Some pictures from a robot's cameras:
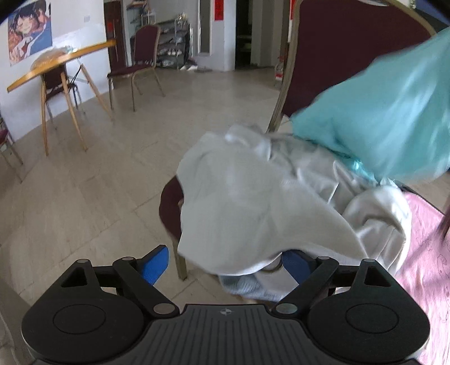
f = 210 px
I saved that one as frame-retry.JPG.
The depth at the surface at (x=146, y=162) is 1.2 m.
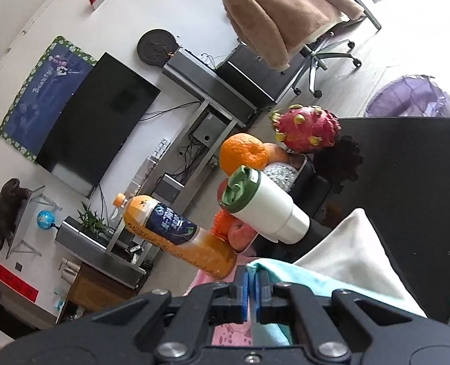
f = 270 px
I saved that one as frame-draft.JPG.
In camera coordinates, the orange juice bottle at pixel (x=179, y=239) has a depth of 0.6 m.
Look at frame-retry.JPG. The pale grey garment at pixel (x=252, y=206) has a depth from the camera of 0.2 m.
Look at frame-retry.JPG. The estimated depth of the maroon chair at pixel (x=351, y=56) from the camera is 0.3 m.
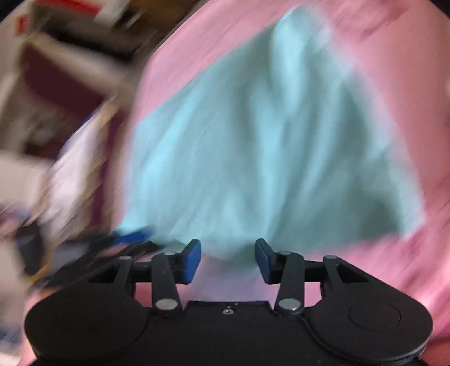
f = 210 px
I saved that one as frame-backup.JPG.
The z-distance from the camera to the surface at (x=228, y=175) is 0.2 m.
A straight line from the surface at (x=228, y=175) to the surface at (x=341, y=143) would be 0.1 m long.
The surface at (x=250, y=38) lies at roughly 0.3 m from the camera.
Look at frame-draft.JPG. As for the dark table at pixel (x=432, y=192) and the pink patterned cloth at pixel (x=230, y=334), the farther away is the pink patterned cloth.
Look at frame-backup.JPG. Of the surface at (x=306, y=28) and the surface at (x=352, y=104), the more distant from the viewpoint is the surface at (x=306, y=28).
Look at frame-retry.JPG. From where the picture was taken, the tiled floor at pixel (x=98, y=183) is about 1.0 m away.
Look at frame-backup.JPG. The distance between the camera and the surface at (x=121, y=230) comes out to 0.3 m.
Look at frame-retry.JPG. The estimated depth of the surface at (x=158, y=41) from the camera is 1.6 m.
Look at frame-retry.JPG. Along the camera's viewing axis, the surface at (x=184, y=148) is 1.3 m out.
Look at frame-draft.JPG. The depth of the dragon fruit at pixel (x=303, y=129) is 0.5 m.
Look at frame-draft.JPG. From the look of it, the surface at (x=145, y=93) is 2.4 m from the camera.
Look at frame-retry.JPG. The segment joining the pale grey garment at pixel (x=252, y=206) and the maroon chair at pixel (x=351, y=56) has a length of 0.5 m.
